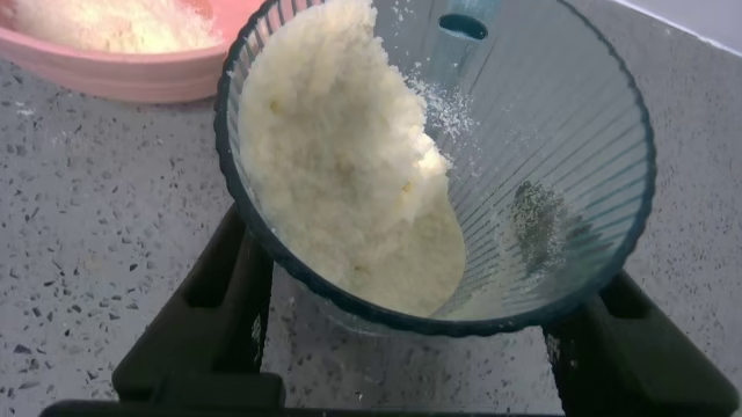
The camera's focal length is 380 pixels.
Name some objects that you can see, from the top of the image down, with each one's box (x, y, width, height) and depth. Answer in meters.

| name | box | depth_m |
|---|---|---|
| pink bowl | [0, 0, 262, 103] | 0.122 |
| white grated food | [12, 0, 211, 53] | 0.168 |

